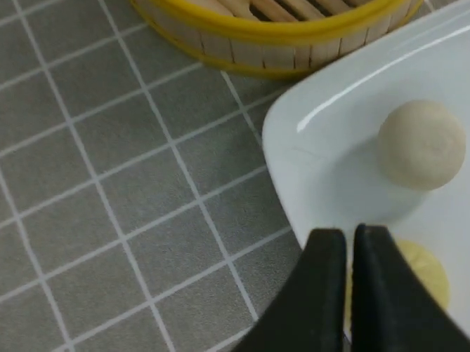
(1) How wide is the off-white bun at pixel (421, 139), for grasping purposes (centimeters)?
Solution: 5.1 cm
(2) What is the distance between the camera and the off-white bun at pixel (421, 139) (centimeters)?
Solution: 36.1 cm
